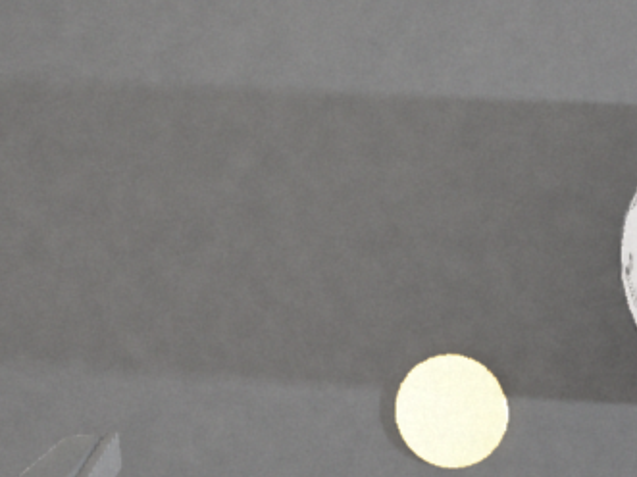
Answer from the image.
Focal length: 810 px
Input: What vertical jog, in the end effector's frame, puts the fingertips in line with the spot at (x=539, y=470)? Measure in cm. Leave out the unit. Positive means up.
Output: -4
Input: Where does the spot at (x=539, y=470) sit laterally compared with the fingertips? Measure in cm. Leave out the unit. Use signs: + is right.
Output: 4
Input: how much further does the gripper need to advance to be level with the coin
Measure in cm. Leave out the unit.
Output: 7
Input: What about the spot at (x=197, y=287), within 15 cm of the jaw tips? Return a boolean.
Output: True
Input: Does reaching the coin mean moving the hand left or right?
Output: right
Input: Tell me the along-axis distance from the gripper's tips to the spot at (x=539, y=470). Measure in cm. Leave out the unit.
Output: 7
